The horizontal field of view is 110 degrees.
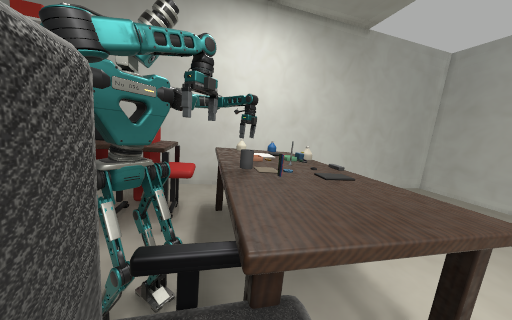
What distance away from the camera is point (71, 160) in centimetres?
24.9

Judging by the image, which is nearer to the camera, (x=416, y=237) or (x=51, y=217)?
(x=51, y=217)

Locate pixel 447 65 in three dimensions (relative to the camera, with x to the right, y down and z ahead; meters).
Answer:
(4.111, -2.028, 3.913)

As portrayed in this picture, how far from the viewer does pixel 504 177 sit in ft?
10.203

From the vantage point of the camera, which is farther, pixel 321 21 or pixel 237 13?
pixel 321 21

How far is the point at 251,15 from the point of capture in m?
2.819

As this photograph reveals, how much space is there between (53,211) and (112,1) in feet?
11.331

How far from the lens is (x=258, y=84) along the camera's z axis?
3024 mm

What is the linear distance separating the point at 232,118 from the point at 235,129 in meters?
0.186

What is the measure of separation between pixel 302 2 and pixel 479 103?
12.523 feet

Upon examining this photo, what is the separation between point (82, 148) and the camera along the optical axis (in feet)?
0.884

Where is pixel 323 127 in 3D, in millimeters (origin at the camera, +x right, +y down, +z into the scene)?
(1278, -615, 3452)

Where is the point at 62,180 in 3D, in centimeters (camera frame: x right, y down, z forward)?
(-25.0, 2.6, 23.5)

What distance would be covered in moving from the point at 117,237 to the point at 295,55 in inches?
133.34

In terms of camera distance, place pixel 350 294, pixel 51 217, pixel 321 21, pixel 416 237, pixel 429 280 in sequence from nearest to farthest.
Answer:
pixel 51 217 < pixel 416 237 < pixel 350 294 < pixel 429 280 < pixel 321 21

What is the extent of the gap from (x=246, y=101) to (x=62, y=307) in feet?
3.153

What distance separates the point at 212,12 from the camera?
105.72 inches

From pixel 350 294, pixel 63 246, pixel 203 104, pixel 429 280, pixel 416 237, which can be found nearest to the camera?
pixel 63 246

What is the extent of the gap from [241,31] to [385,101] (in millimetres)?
3081

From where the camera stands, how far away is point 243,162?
3.529ft

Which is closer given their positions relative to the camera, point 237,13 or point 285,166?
point 285,166

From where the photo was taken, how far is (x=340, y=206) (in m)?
0.625

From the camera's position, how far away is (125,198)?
2.248 m
